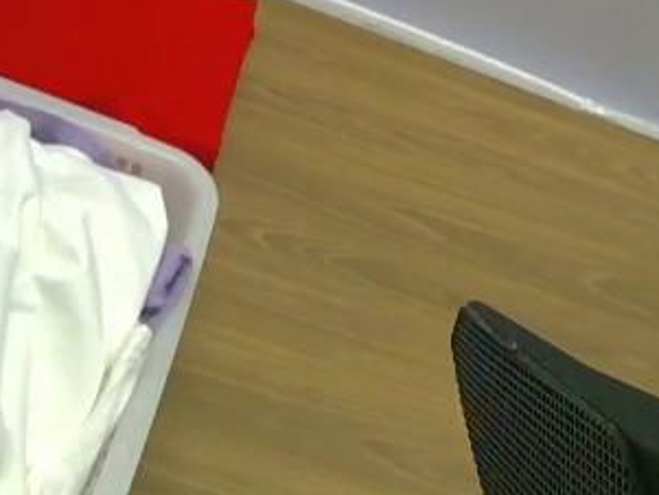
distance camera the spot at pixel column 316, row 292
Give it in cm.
64.2 cm
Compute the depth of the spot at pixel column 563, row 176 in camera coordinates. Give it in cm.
84.4 cm
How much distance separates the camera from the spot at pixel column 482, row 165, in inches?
31.8 in
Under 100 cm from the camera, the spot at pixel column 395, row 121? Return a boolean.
true
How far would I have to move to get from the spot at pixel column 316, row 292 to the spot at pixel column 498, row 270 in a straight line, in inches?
6.8 in
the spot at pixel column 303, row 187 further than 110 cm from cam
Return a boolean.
false
